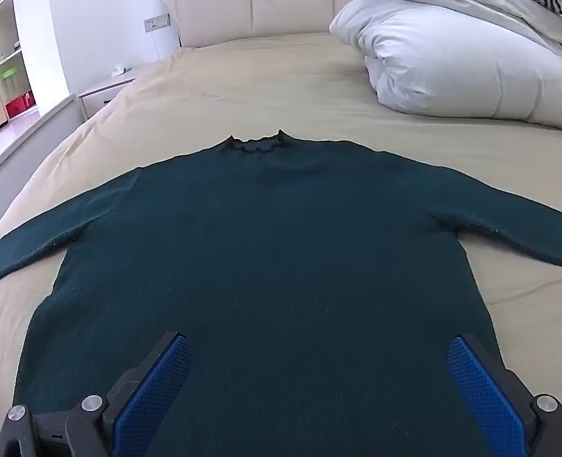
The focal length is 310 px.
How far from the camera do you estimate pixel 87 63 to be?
1584mm

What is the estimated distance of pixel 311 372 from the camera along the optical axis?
0.708ft

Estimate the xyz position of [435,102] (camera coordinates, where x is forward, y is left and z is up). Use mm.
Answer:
(532, -292, 254)

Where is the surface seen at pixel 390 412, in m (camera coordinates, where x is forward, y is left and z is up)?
(0.185, -0.074, -0.128)

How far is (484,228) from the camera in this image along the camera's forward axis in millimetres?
310

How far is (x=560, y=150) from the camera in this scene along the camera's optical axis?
487mm

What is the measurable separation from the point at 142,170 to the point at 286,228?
0.27 m

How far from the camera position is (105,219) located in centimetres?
37.7

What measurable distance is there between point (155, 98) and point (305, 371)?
84.9cm

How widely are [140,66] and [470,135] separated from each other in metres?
1.99

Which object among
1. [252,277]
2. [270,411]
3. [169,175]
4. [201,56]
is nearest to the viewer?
[270,411]

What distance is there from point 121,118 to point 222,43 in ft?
3.56

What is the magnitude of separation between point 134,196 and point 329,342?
12.96 inches

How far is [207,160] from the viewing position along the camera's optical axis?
46.8 centimetres

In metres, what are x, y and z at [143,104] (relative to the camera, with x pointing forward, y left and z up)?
(0.788, 0.394, 0.352)

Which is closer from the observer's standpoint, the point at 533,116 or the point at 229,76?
the point at 533,116

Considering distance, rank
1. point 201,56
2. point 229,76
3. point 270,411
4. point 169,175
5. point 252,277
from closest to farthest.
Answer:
point 270,411
point 252,277
point 169,175
point 229,76
point 201,56

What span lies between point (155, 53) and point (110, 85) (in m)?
0.39

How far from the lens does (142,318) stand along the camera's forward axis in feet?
0.88

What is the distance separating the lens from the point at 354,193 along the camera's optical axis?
1.230 ft

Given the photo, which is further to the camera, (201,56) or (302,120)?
(201,56)

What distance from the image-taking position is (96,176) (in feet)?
1.65

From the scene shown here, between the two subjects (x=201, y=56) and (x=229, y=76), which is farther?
(x=201, y=56)
